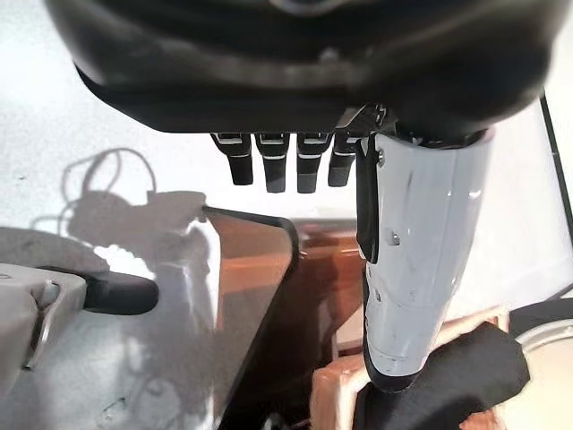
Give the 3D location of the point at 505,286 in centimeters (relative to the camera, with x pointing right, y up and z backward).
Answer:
(82.2, -29.2, -112.9)

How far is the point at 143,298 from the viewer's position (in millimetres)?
486

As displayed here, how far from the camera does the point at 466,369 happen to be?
248 millimetres

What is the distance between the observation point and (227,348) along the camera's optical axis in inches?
22.57

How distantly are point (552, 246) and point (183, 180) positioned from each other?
161.6 cm

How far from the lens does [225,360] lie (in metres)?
0.568

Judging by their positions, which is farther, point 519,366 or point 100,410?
point 100,410

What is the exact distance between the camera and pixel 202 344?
1.805 ft

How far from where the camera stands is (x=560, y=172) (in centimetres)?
137.3

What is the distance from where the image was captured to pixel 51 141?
1.540ft

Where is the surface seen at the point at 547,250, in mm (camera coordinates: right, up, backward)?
(1143, -177, -1306)

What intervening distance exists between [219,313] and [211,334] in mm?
41

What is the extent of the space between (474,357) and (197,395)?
0.485 metres

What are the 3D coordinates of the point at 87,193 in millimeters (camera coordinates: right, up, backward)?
(-342, 28, -486)

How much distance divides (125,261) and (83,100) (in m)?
0.281

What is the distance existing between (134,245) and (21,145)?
22.5 cm

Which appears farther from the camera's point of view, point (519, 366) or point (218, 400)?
point (218, 400)

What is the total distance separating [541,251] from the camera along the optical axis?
50.35 inches

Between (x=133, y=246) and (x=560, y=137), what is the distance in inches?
69.52

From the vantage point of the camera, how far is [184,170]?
562 millimetres

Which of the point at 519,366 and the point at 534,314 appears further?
the point at 534,314
